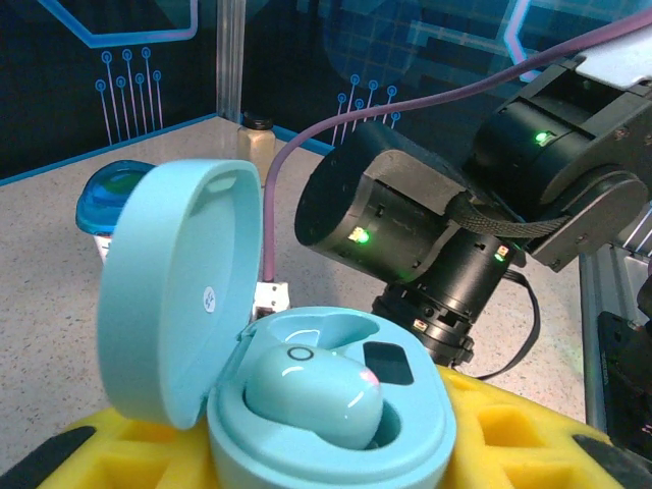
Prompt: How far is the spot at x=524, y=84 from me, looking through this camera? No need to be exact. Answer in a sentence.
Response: That's 60 centimeters.

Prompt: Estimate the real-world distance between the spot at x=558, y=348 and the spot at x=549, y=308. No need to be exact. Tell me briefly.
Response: Best guess: 7 centimeters.

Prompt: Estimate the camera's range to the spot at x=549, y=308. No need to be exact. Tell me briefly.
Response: 48 centimeters.

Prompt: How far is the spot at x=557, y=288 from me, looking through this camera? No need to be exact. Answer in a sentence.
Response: The depth is 52 centimeters.

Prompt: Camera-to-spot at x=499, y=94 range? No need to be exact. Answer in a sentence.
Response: I'd say 62 centimeters.

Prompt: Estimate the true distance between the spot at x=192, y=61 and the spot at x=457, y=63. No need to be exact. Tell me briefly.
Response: About 48 centimeters, straight-line.

